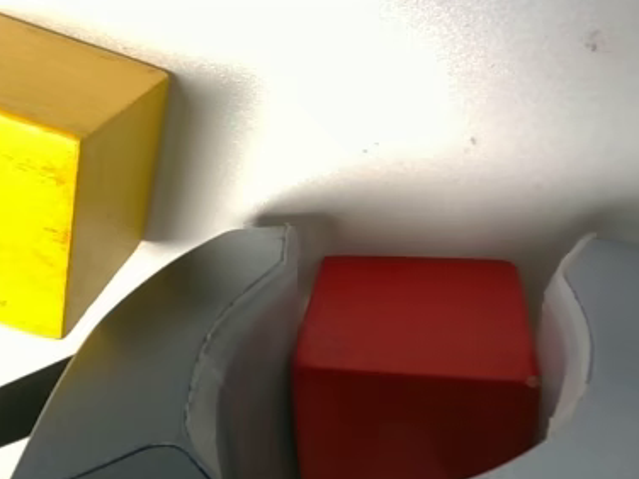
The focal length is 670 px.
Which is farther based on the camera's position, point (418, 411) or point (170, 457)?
point (418, 411)

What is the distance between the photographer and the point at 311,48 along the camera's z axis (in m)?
0.12

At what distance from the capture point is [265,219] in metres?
0.14

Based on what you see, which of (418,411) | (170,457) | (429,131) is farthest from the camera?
(429,131)

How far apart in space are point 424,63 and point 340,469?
0.07 metres

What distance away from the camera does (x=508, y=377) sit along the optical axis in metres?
0.10

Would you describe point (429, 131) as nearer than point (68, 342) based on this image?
Yes

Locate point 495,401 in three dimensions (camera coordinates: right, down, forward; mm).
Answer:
(28, 26, 104)

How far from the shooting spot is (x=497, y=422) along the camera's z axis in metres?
0.11

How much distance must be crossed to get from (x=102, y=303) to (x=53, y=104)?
6.9cm

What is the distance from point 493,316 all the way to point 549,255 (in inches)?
1.09

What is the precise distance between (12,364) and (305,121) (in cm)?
10.8

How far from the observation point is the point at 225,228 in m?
0.14

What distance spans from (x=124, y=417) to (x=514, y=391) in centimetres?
5.9

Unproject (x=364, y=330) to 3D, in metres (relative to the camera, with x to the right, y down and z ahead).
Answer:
(0.008, 0.016, 0.116)

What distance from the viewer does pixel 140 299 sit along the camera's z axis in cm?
10.1

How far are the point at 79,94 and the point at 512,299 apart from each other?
0.272ft

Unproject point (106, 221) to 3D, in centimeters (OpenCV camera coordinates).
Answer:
(-3.8, -0.3, 11.7)

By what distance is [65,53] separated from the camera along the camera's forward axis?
0.399 feet

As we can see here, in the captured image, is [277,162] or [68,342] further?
[68,342]

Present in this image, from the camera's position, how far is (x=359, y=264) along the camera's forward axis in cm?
13.8

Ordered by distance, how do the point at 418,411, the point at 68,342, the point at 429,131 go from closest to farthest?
the point at 418,411, the point at 429,131, the point at 68,342

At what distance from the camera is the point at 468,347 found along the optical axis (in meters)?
0.11
